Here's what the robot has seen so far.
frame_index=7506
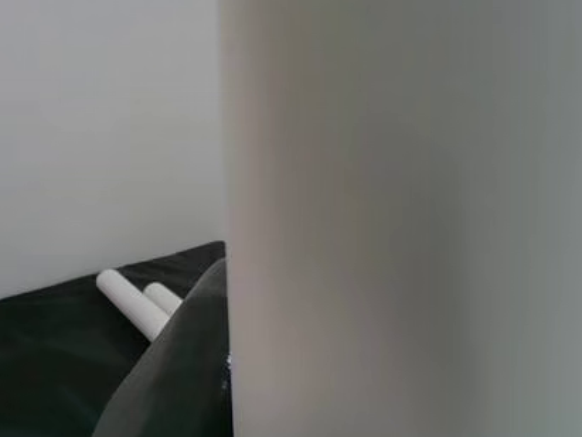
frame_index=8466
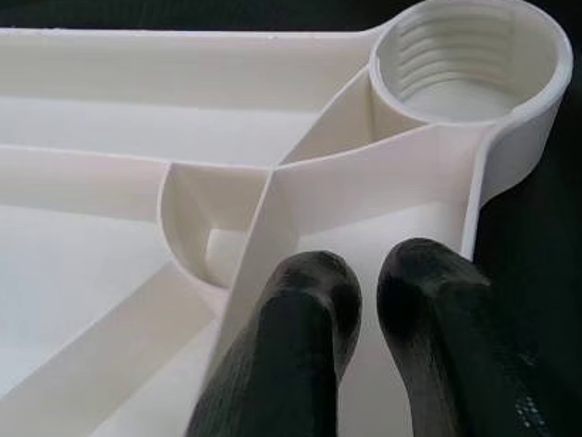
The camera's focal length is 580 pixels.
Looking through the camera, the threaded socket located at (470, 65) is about 16 centimetres away.
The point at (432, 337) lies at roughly 7 centimetres from the camera.
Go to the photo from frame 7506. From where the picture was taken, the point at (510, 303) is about 5 centimetres away.
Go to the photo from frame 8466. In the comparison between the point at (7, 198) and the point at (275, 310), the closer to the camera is the point at (275, 310).
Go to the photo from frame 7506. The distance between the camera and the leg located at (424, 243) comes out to 5 centimetres.
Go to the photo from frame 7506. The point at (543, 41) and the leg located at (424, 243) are 2 centimetres apart.
